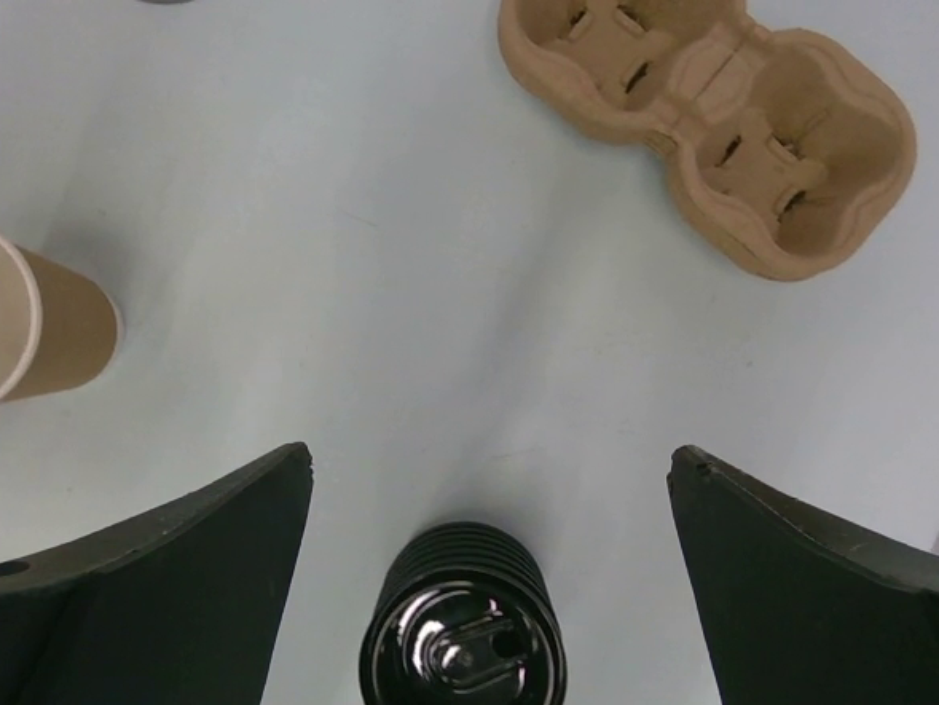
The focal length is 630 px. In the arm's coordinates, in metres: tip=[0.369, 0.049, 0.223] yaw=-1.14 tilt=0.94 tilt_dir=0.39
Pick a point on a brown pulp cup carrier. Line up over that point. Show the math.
Brown pulp cup carrier: pixel (785, 142)
Going straight down, the gripper lands at: (478, 433)
Error right in the picture ≈ 0.168 m
Error up in the picture ≈ 0.156 m
Picture right, in the arm's axes = (cos(yaw), sin(yaw)) = (cos(-1.14), sin(-1.14)) = (0.418, -0.909)
Picture up, in the arm's axes = (-sin(yaw), cos(yaw)) = (0.909, 0.418)
Move = error right × picture right + error up × picture up = 0.168 × (0.418, -0.909) + 0.156 × (0.909, 0.418) = (0.212, -0.088) m
New position = tip + move = (0.369, 0.049) + (0.212, -0.088) = (0.581, -0.039) m
Length of the move = √(0.212² + (-0.088)²) = 0.230 m
Already lined up (within 0.02 m)? 0.230 ≥ 0.02, so no
